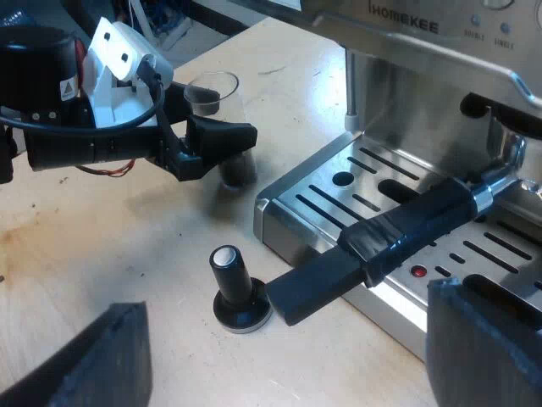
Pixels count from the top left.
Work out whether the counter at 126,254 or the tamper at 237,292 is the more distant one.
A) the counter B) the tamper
A
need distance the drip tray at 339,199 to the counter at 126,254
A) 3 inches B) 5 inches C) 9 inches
C
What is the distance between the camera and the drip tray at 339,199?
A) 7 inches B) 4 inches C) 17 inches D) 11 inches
C
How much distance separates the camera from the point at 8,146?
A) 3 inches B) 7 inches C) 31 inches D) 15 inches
D
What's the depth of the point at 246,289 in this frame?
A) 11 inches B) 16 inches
B
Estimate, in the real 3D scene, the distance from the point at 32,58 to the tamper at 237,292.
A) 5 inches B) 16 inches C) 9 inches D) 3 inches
C
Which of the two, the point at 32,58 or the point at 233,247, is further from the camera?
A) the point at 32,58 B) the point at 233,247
B
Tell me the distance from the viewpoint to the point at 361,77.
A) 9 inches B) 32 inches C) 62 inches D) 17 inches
D
